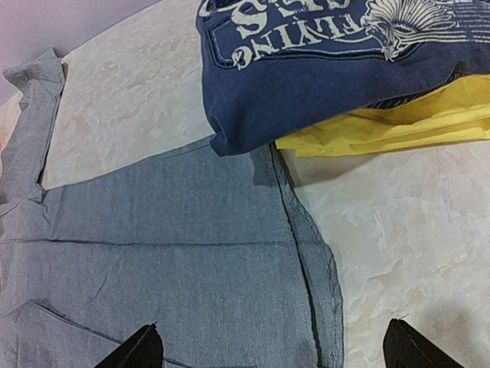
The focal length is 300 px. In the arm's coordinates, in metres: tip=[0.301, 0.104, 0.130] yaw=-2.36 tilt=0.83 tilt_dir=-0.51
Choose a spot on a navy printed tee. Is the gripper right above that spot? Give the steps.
Navy printed tee: at (302, 50)
Going straight down, the gripper lands at: (322, 317)
Gap right in the image ~ 0.013 m (measured in the arm's xy plane; from this camera angle, the point appears left of the landing spot)
Gap up in the image ~ 0.153 m
Image right, in the arm's axes = (cos(yaw), sin(yaw)) = (cos(-2.36), sin(-2.36)) = (-0.710, -0.704)
Image up, in the arm's axes = (-sin(yaw), cos(yaw)) = (0.704, -0.710)
Move = gap right * image right + gap up * image up = 0.013 * (-0.710, -0.704) + 0.153 * (0.704, -0.710) = (0.098, -0.118) m
New position = tip + move = (0.301, 0.104) + (0.098, -0.118) = (0.399, -0.014) m
Length of the move = sqrt(0.098**2 + (-0.118)**2) = 0.153 m
Lined up (within 0.02 m)? 0.153 >= 0.02, so no
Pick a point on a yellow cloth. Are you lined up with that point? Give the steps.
Yellow cloth: at (476, 106)
Going straight down, the gripper lands at: (322, 317)
Gap right in the image ~ 0.142 m
Gap up in the image ~ 0.143 m
Image right, in the arm's axes = (cos(yaw), sin(yaw)) = (cos(-2.36), sin(-2.36)) = (-0.710, -0.704)
Image up, in the arm's axes = (-sin(yaw), cos(yaw)) = (0.704, -0.710)
Move = gap right * image right + gap up * image up = 0.142 * (-0.710, -0.704) + 0.143 * (0.704, -0.710) = (0.000, -0.201) m
New position = tip + move = (0.301, 0.104) + (0.000, -0.201) = (0.301, -0.097) m
Length of the move = sqrt(0.000**2 + (-0.201)**2) = 0.201 m
Lined up (within 0.02 m)? 0.201 >= 0.02, so no
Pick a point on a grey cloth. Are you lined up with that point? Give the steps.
Grey cloth: at (190, 241)
Going straight down, the gripper lands at: (322, 317)
Gap right in the image ~ -0.109 m
Gap up in the image ~ 0.063 m
Image right, in the arm's axes = (cos(yaw), sin(yaw)) = (cos(-2.36), sin(-2.36)) = (-0.710, -0.704)
Image up, in the arm's axes = (-sin(yaw), cos(yaw)) = (0.704, -0.710)
Move = gap right * image right + gap up * image up = -0.109 * (-0.710, -0.704) + 0.063 * (0.704, -0.710) = (0.122, 0.032) m
New position = tip + move = (0.301, 0.104) + (0.122, 0.032) = (0.423, 0.136) m
Length of the move = sqrt(0.122**2 + 0.032**2) = 0.126 m
Lined up (within 0.02 m)? 0.126 >= 0.02, so no
